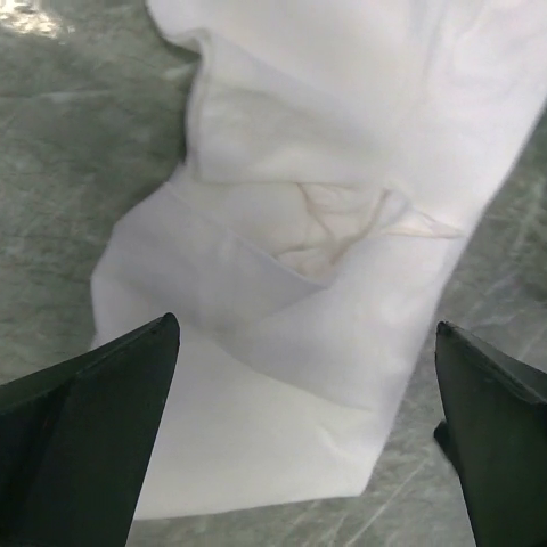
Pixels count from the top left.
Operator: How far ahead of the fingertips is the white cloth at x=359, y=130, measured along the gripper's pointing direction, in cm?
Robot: The along-axis distance from the fingertips to the white cloth at x=359, y=130 works out to 11.8 centimeters.
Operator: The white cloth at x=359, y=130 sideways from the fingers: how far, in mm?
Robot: The left/right gap between the gripper fingers and the white cloth at x=359, y=130 measures 23 millimeters right.
